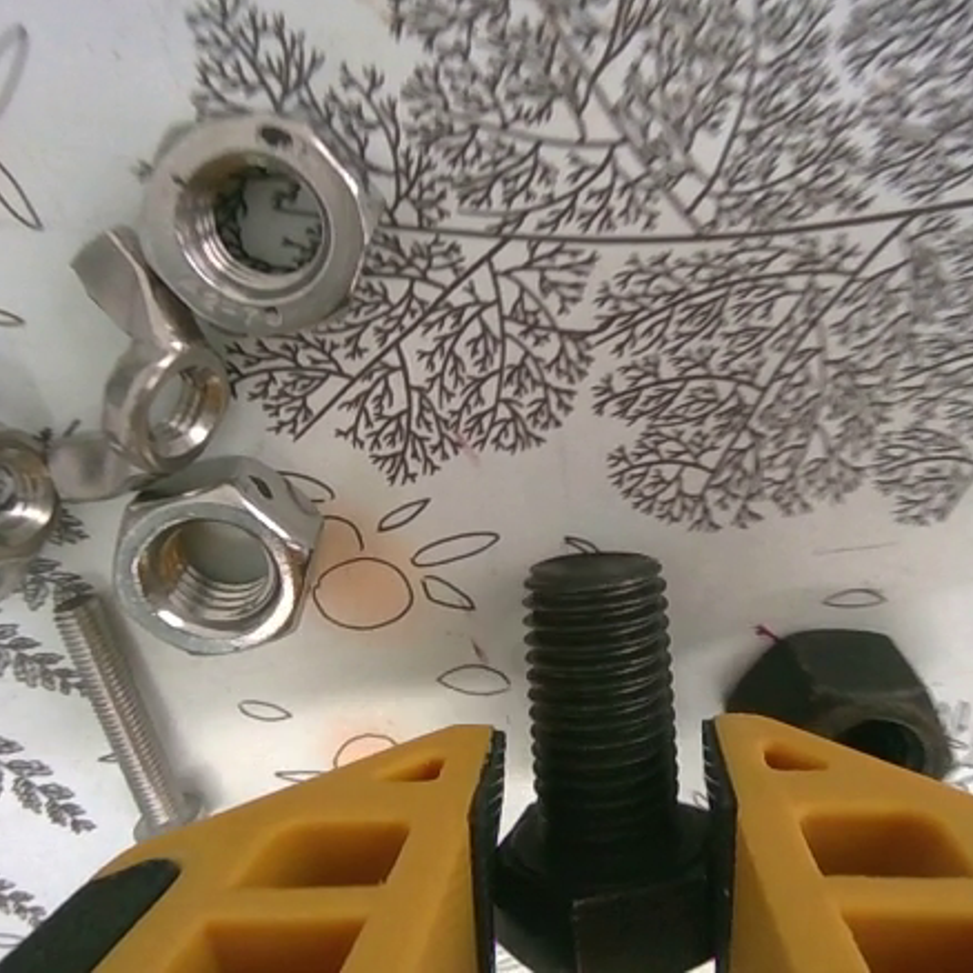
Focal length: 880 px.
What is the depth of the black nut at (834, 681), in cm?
10.1
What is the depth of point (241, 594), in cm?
9.5
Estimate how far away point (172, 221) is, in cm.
7.6
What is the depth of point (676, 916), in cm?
8.0
